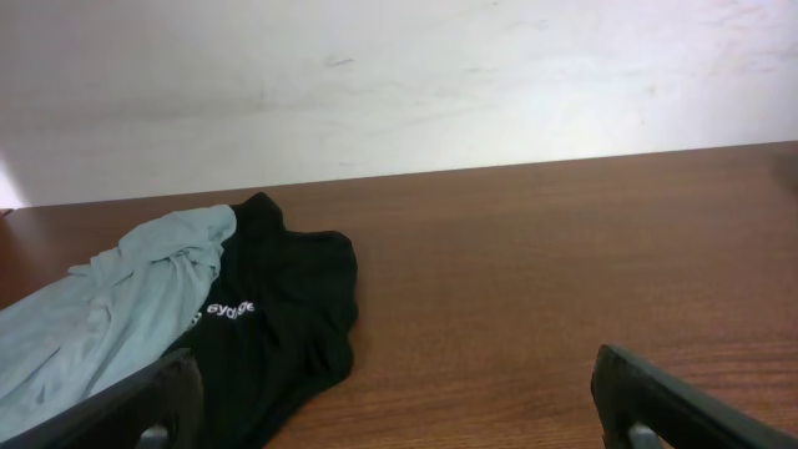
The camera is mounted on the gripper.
How deep is the light blue garment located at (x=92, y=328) relative to the fingertips, in the gripper's pointing direction?
Answer:
7.4 in
lateral offset of the light blue garment from the gripper fingers?
Answer:
Left by 9.9 in
